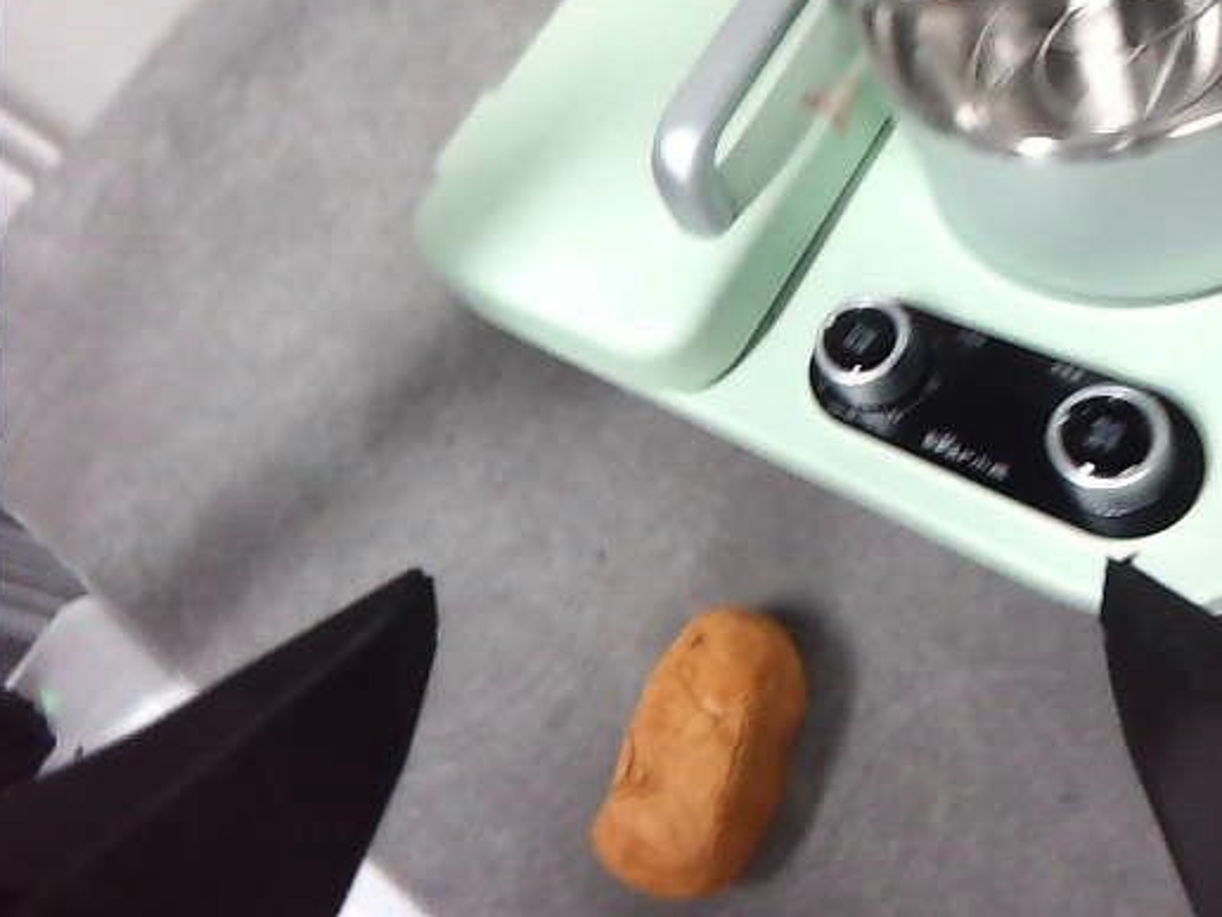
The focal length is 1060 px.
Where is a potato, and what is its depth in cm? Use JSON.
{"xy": [697, 780], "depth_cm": 33.3}
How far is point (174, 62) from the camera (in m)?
0.773
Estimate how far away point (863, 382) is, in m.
0.347
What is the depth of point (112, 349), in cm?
63.6
